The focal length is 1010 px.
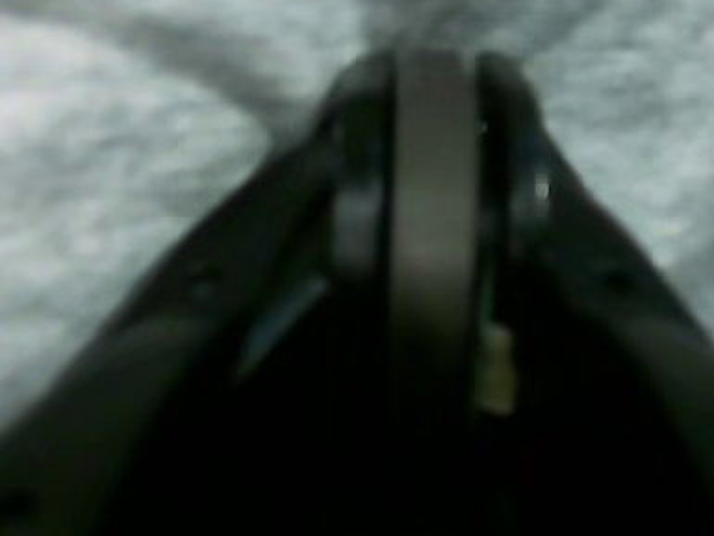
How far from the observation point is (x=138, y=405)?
7.3 centimetres

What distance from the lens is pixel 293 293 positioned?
0.09 meters

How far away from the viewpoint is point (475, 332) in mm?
97

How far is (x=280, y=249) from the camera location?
0.297ft

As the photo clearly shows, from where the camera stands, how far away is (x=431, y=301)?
95 millimetres

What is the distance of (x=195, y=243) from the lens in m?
0.09
